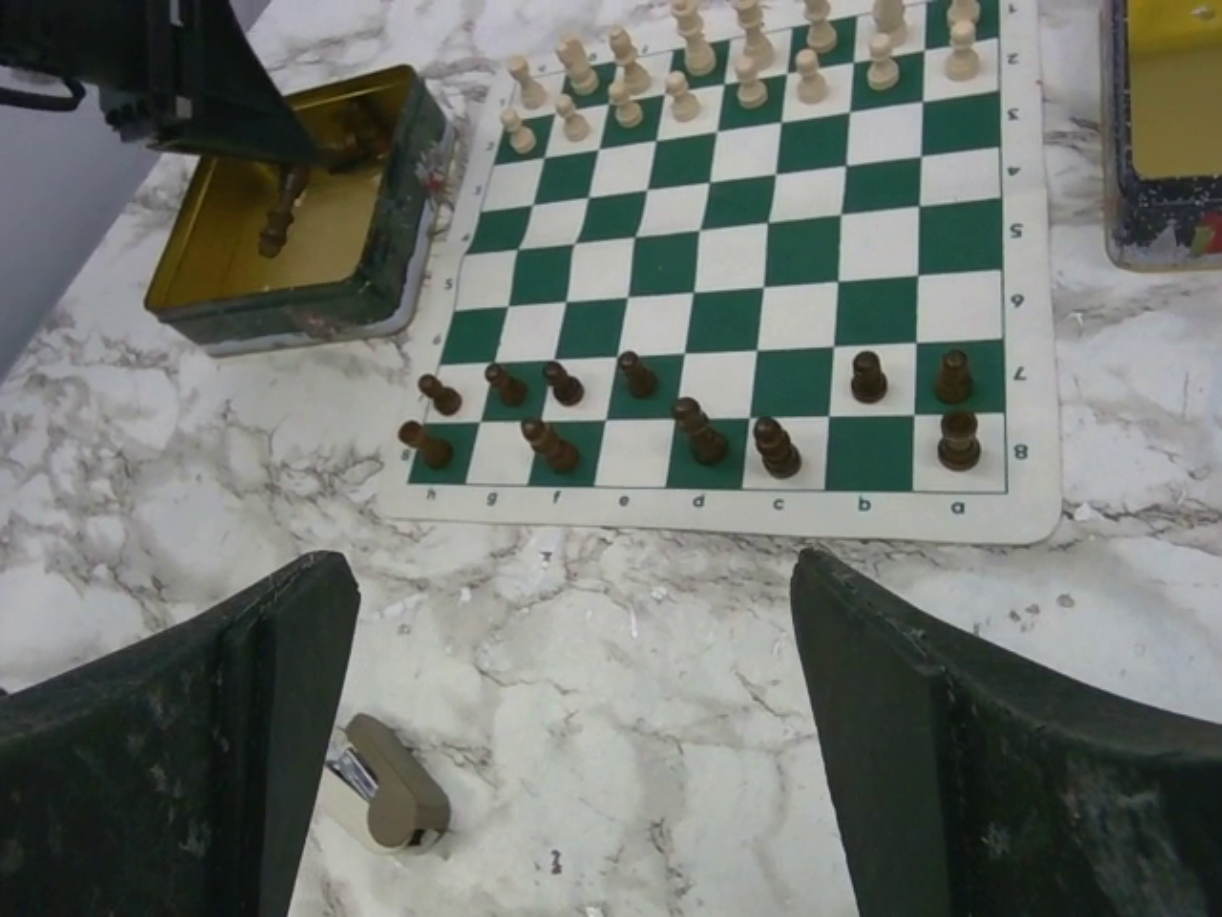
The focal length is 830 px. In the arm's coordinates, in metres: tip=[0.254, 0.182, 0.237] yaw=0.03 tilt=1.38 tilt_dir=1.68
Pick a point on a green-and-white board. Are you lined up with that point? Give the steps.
Green-and-white board: at (739, 249)
Going straight down, the gripper lands at: (781, 754)
Error right in the picture ≈ 0.006 m, ignoring height (the point only appears left of the landing spot because of the viewpoint)
Error up in the picture ≈ 0.250 m
Picture right, in the arm's axes = (cos(yaw), sin(yaw)) = (cos(0.03), sin(0.03)) = (1.000, 0.030)
Picture up, in the arm's axes = (-sin(yaw), cos(yaw)) = (-0.030, 1.000)
Move = error right · picture right + error up · picture up = 0.006 · (1.000, 0.030) + 0.250 · (-0.030, 1.000) = (-0.001, 0.250) m
New position = tip + move = (0.254, 0.182) + (-0.001, 0.250) = (0.253, 0.432) m
Distance to move = √((-0.001)² + 0.250²) = 0.250 m
Lined up (within 0.02 m)? 0.250 ≥ 0.02, so no
